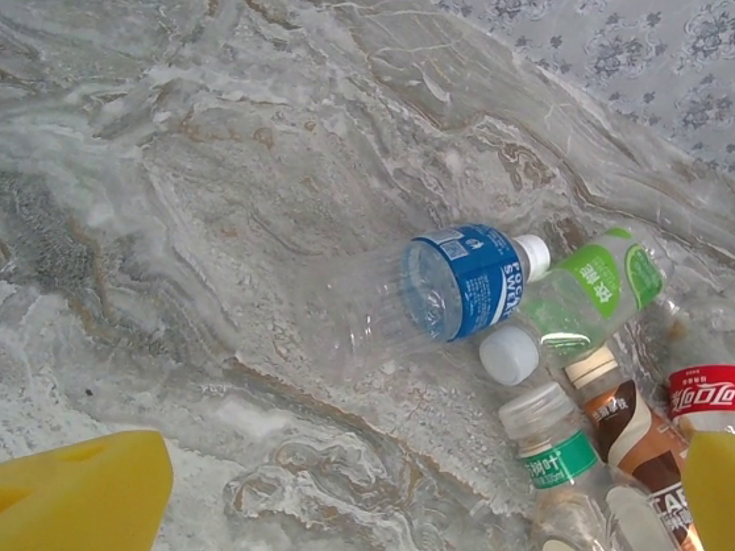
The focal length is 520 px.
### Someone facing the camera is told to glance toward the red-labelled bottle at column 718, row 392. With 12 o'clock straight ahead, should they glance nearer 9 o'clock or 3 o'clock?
9 o'clock

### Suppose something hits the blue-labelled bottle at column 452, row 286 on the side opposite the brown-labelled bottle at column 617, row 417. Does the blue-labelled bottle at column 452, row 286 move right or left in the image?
right

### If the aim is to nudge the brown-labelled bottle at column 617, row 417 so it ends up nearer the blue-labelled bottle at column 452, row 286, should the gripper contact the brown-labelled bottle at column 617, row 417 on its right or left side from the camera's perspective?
right

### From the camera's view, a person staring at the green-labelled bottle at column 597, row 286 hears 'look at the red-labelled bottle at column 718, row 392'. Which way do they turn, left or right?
right

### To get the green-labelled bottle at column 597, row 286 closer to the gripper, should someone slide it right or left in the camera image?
left

